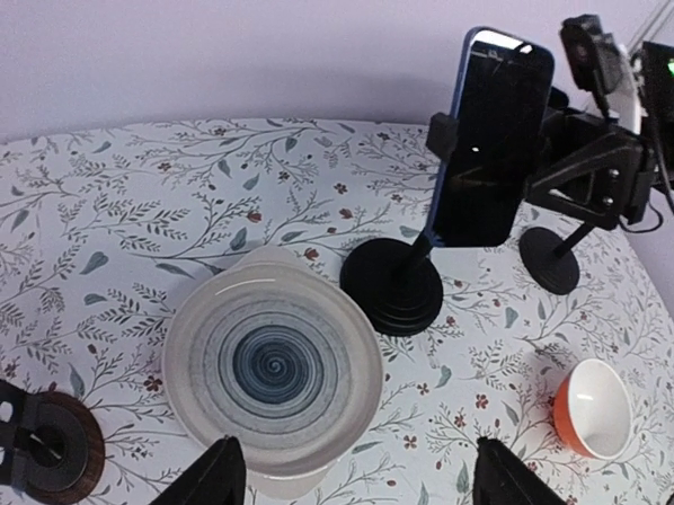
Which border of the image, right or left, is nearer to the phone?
Right.
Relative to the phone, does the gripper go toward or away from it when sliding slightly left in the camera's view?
Away from.
